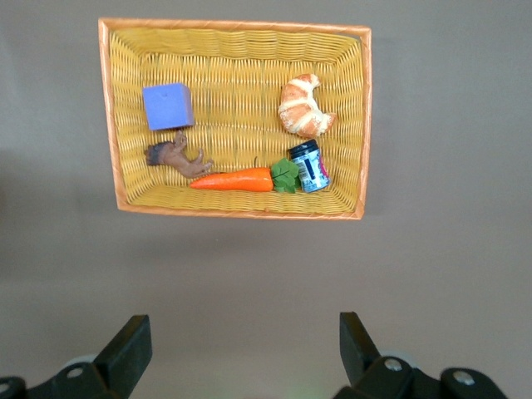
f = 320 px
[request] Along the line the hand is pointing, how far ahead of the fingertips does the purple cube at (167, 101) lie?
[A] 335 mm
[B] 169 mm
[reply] A
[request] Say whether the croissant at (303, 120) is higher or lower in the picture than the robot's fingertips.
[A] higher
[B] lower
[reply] A
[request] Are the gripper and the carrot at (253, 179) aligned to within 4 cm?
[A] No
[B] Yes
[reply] A
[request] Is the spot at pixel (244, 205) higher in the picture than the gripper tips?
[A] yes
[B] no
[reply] A
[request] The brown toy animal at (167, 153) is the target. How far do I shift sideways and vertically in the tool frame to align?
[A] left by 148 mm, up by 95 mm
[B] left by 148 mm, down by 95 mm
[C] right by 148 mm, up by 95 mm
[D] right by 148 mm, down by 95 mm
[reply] A
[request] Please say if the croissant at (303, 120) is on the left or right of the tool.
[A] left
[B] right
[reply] B
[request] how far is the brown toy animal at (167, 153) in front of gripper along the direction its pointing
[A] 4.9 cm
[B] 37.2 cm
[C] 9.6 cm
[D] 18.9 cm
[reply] B
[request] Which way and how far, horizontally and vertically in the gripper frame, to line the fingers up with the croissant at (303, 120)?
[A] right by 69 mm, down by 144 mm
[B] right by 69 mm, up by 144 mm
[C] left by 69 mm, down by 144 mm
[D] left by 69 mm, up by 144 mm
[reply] B
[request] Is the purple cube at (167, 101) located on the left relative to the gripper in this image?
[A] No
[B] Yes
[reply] B
